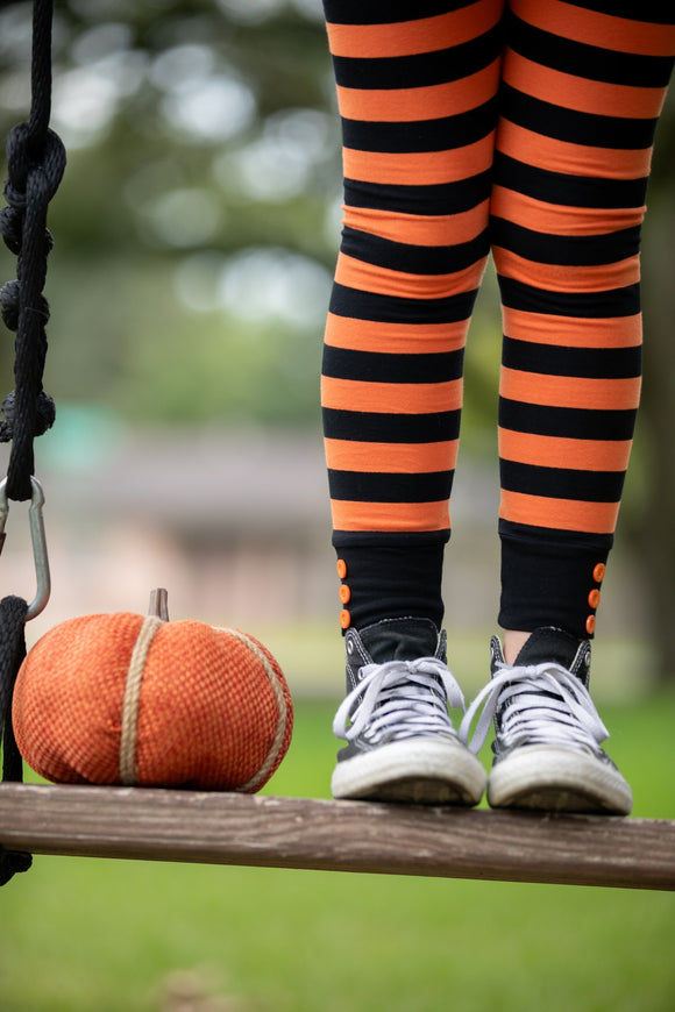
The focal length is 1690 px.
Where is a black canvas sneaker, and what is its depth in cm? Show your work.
Location: (403, 719)
Edges: (386, 619), (417, 803)
Span in pixels = √((417 − 386)² + (803 − 619)²) = 187 px
Real span ≈ 10.8 cm
Depth = focal length × real span / span in pixels = 1690 × 10.8 / 187 = 97.6 cm
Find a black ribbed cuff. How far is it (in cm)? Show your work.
Location: (551, 578)
Edges: (499, 534), (595, 615)
Span in pixels = √((595 − 499)² + (615 − 534)²) = 126 px
Real span ≈ 7.7 cm
Depth = focal length × real span / span in pixels = 1690 × 7.7 / 126 = 103.3 cm
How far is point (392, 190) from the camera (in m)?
1.020
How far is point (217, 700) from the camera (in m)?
0.988
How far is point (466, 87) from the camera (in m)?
1.008
